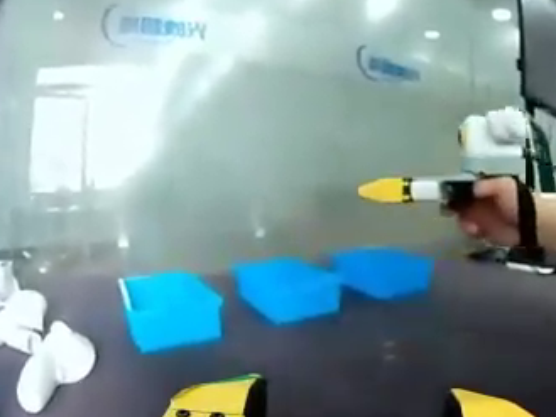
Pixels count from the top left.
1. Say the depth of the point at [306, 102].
Looks like 0.84 m.
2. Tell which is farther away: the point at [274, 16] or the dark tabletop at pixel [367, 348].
The point at [274, 16] lies farther out.
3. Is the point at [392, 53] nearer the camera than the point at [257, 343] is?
nope
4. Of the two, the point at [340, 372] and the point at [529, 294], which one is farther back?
That would be the point at [529, 294].
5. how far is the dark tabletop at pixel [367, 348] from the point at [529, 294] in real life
~0.37 m
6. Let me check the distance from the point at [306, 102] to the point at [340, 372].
Close to 0.66 m.
